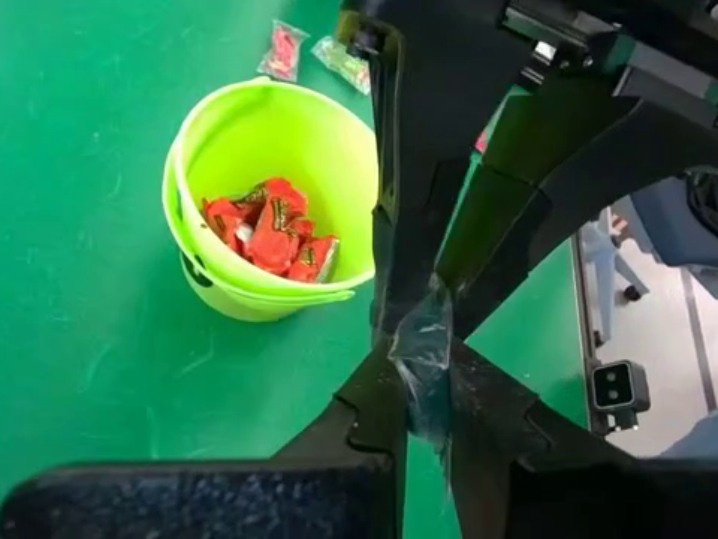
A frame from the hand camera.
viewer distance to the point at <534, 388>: 47 centimeters
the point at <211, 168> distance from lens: 34 centimeters
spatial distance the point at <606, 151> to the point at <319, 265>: 29 centimeters
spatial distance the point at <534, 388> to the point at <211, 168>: 35 centimeters
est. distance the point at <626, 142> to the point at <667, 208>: 154 centimeters
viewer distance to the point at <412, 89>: 8 centimeters
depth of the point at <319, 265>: 37 centimeters
